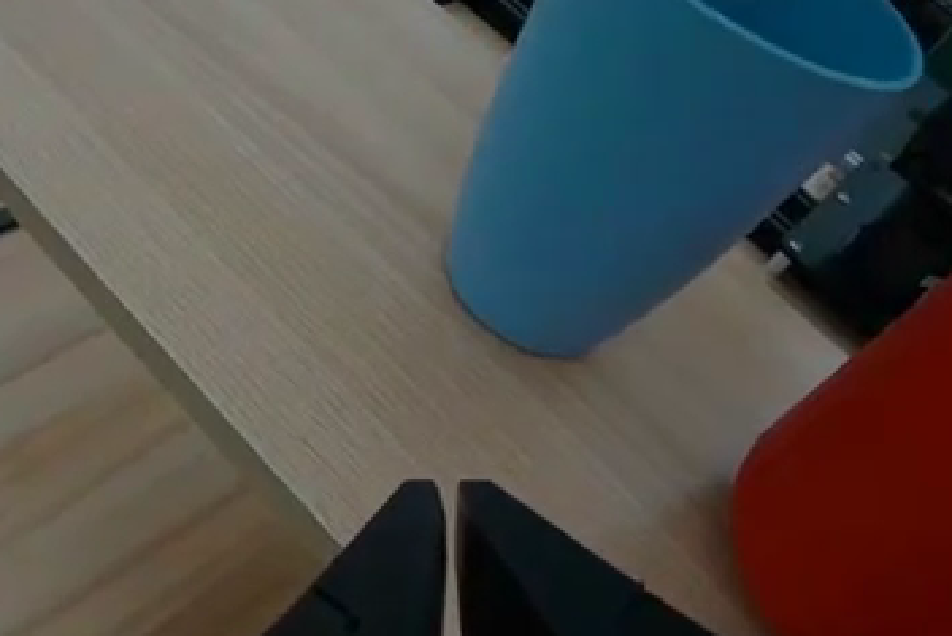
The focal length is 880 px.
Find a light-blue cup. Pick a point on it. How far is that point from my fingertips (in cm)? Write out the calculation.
Where the fingertips would meet: at (452, 530), depth ≈ 11.0 cm
Light-blue cup: at (704, 71), depth ≈ 16.3 cm
Forward = object depth - fingertip depth = 16.3 - 11.0 = 5.3 cm
Right of the fingertips ≈ 5.2 cm
Down from the fingertips ≈ -7.6 cm
Straight-line distance = √(forward² + right² + down²) = √(5.3² + 5.2² + (-7.6)²) = 10.6 cm
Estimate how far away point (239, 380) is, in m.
0.203
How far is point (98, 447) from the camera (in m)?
0.340
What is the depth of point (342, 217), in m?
0.249
